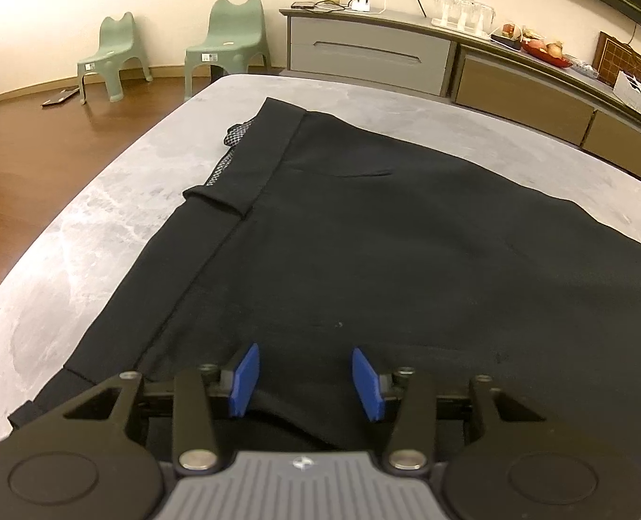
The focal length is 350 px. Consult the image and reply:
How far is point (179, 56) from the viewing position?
163.5 centimetres

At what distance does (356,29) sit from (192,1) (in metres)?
0.975

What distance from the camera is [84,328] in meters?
0.174

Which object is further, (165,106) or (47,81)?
(47,81)

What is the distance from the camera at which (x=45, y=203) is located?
101.0 centimetres

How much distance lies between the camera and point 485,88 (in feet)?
3.485

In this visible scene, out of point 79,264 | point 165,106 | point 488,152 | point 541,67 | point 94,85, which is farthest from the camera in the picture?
point 94,85

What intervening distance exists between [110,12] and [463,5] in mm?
1925

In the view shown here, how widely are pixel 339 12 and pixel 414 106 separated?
97.7cm

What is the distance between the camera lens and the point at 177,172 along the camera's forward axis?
0.918ft

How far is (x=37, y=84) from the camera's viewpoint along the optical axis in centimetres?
187.1

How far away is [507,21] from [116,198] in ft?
5.347

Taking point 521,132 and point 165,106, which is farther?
point 165,106

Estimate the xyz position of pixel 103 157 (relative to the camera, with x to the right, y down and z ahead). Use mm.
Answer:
(-868, -424, 1186)

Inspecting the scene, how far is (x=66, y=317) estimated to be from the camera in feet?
0.580

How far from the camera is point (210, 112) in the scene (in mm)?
360

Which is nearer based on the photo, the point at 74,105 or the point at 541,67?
the point at 541,67

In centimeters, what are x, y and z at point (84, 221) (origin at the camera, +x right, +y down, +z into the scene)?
(-18.7, -3.3, 23.4)

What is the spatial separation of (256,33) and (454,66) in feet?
2.878

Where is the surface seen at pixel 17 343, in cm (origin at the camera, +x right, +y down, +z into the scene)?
(-19.3, 5.1, 15.8)

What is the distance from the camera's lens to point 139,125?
1.346 m

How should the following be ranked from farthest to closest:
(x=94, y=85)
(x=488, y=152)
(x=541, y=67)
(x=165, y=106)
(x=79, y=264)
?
(x=94, y=85)
(x=165, y=106)
(x=541, y=67)
(x=488, y=152)
(x=79, y=264)

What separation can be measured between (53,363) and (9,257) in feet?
3.687
